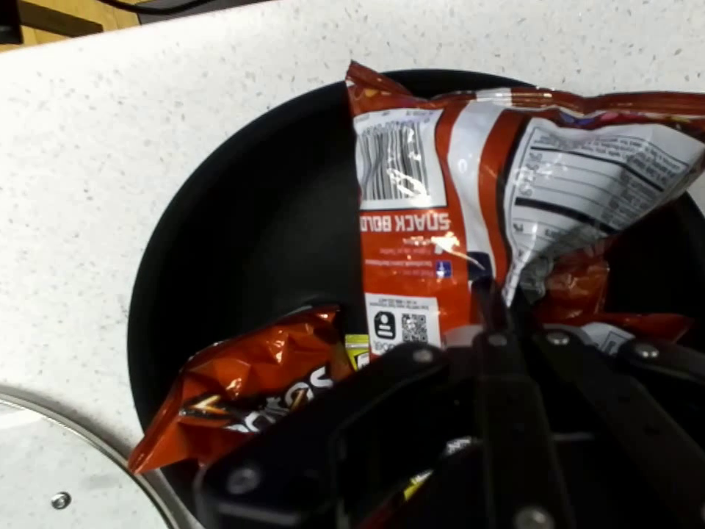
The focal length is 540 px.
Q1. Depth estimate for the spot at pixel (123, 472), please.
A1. I'd say 357 millimetres.

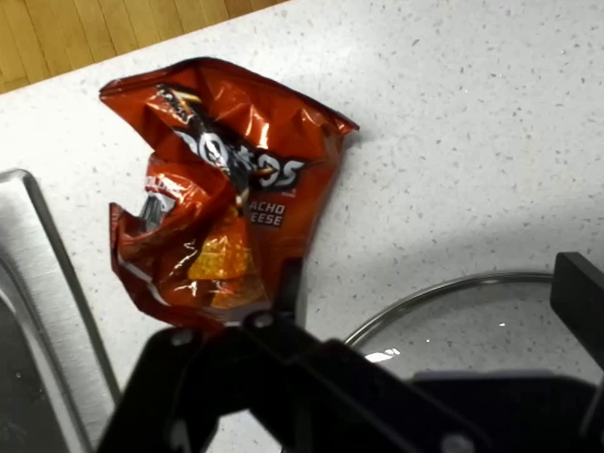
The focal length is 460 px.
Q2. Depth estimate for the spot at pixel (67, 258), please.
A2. I'd say 289 millimetres.

